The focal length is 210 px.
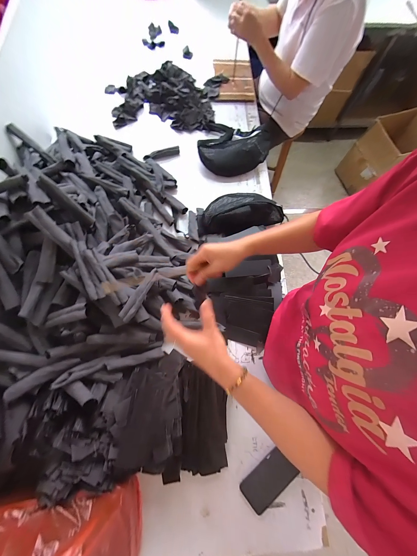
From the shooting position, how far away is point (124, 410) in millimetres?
497

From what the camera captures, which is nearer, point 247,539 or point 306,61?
point 247,539

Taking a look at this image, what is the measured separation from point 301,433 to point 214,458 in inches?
13.67

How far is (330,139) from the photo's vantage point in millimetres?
1947

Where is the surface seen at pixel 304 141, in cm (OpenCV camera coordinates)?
(89.5, -126.8, 193.3)

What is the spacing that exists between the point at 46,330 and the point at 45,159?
58.1 centimetres

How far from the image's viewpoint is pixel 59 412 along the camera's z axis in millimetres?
469

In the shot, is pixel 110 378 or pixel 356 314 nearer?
pixel 356 314

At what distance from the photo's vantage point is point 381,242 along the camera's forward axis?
24.4 centimetres

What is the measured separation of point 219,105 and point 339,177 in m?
1.389

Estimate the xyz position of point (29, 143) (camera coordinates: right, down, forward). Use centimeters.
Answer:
(-57.7, -43.5, 67.2)

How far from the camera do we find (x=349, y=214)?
0.320 m

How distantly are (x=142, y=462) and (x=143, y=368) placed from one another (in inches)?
8.01

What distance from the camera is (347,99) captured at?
5.292 ft

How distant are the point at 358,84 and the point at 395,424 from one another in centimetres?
220.8

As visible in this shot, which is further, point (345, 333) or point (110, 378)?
point (110, 378)

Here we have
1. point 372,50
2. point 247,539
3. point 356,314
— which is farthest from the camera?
point 372,50

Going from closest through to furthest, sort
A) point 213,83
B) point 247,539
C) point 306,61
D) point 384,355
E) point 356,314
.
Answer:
point 384,355
point 356,314
point 247,539
point 306,61
point 213,83

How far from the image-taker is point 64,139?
0.744 meters

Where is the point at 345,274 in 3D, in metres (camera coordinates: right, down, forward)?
(0.185, -0.004, 0.281)

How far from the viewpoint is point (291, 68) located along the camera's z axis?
793 millimetres

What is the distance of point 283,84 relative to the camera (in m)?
0.829

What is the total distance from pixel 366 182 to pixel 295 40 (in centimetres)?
116.3
